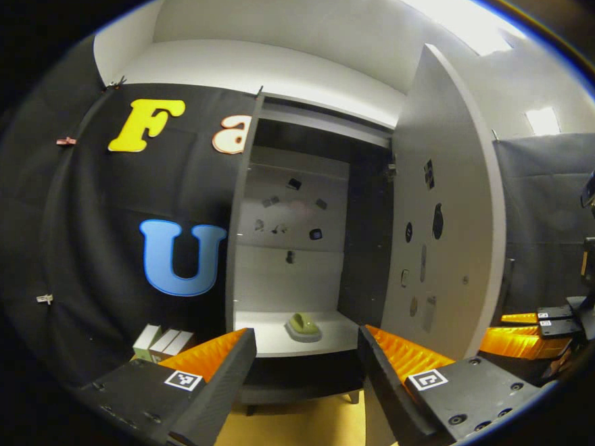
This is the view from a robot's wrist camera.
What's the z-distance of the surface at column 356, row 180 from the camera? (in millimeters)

698 mm

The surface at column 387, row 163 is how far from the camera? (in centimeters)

52.8 cm

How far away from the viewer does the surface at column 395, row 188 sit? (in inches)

18.8 in

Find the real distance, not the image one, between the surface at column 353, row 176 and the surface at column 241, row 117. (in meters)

0.609 m

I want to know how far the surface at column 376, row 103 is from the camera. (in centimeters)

142.5 cm

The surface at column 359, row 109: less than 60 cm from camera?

no

